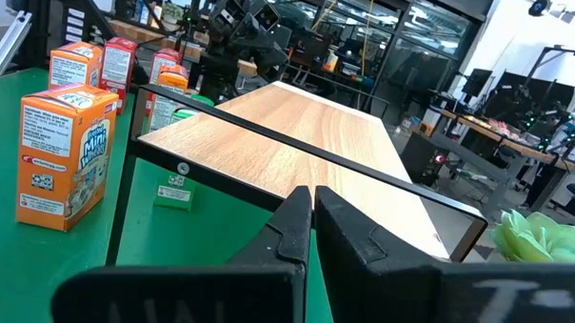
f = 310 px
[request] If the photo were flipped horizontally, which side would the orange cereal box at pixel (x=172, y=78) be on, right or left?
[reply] Right.
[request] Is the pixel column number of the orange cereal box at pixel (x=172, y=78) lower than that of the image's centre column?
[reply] Yes.
